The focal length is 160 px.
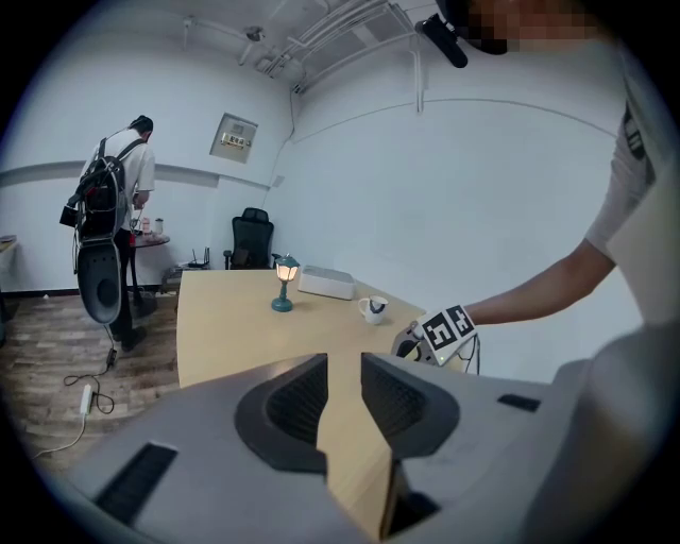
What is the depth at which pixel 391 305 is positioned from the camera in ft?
2.65

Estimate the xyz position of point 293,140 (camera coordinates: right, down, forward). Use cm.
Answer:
(-63.1, -176.4, 175.5)

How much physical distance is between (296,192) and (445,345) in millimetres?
1879

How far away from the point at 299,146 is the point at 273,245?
1336mm

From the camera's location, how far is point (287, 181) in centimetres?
181.0

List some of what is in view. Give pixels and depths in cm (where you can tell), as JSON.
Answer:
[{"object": "small teal lamp", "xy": [285, 278], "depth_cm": 49.4}, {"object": "white box", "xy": [327, 282], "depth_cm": 71.0}, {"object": "backpack", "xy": [112, 211]}]

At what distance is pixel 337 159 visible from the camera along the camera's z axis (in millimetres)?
1259

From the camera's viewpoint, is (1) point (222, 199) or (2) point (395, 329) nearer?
(2) point (395, 329)

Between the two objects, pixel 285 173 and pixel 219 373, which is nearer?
pixel 219 373

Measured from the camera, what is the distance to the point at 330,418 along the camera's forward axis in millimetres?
216

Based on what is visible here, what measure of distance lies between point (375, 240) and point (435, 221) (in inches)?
15.57

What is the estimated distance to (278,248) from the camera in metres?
1.92

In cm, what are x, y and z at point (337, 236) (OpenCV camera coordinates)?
(-2.7, -28.6, 128.2)

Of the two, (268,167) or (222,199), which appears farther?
(268,167)

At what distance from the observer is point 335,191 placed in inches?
50.48

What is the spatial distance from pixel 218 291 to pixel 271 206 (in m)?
1.83

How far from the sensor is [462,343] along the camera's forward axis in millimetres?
201

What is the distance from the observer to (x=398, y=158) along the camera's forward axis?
90.3cm
